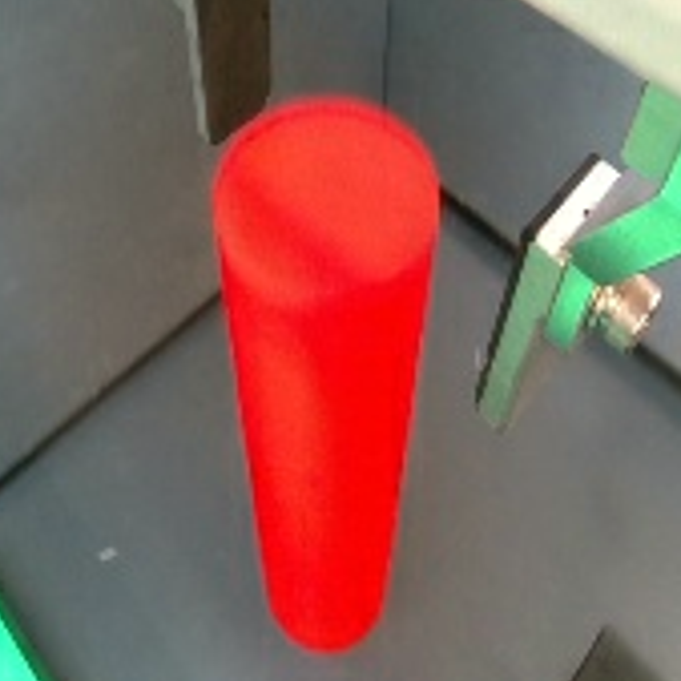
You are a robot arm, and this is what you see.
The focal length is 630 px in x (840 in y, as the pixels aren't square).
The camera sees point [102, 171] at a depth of 0.29 meters.
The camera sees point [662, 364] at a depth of 0.30 meters.
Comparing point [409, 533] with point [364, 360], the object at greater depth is point [409, 533].
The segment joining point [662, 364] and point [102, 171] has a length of 0.27 meters.
